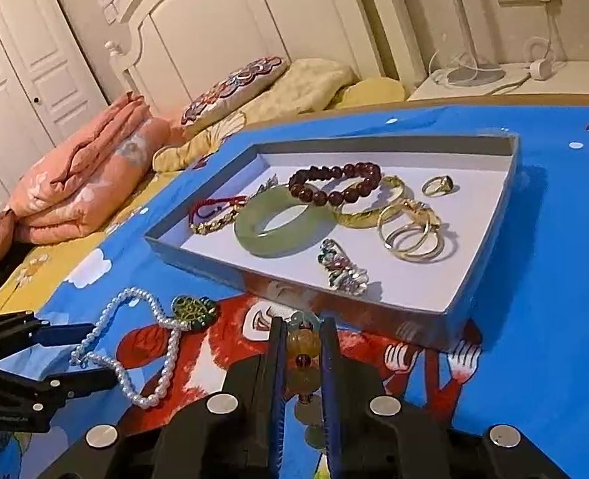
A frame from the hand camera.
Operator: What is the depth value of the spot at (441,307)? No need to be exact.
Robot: Looks like 20 cm.
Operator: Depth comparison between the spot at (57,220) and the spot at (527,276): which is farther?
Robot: Probably the spot at (57,220).
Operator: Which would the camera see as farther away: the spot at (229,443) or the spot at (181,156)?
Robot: the spot at (181,156)
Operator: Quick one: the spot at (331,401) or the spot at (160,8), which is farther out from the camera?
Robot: Farther: the spot at (160,8)
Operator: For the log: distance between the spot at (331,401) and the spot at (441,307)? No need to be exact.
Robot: Approximately 14 cm.
